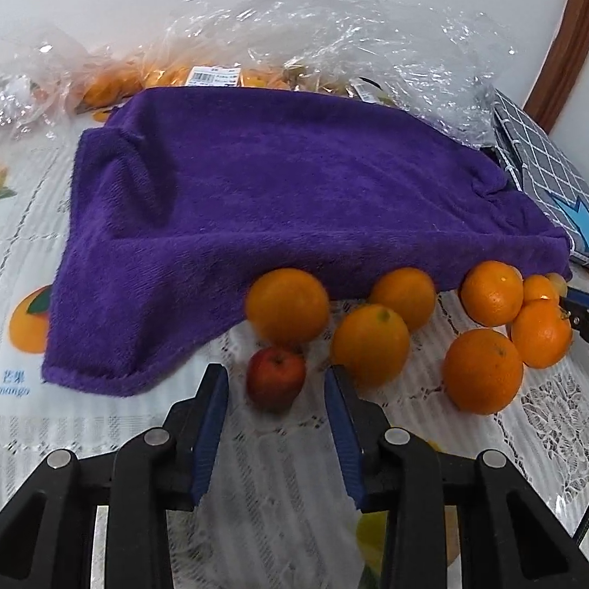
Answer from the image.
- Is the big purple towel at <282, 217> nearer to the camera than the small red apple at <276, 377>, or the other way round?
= small red apple
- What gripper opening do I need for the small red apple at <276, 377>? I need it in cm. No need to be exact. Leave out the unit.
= 2
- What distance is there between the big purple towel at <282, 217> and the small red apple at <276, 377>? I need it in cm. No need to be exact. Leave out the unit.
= 11
